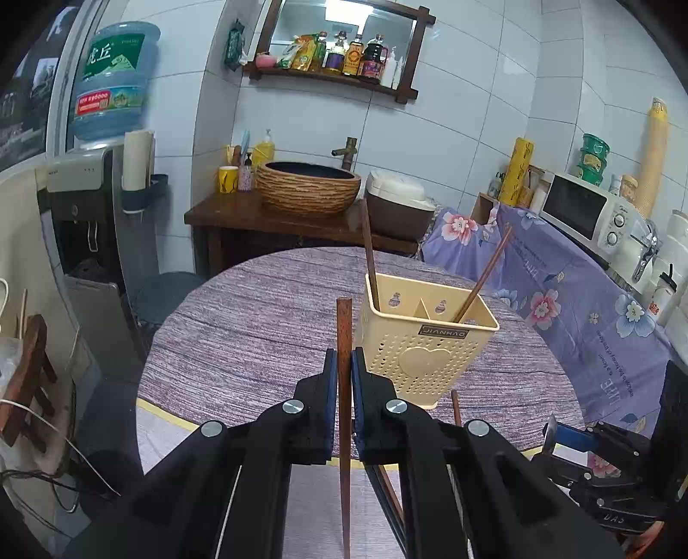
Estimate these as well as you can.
Question: Would you say the surface at x=473, y=155 or the brown wooden chopstick @ x=344, y=344 is farther from the camera?
Answer: The surface at x=473, y=155.

Question: Length of the straight line joining the brown wooden chopstick @ x=344, y=344 and the surface at x=168, y=213?
Answer: 95 centimeters.

Question: depth of the surface at x=168, y=213
Answer: 77 centimeters.

Question: What's farther from the viewpoint: the surface at x=195, y=86 or the surface at x=312, y=367?
Answer: The surface at x=195, y=86.

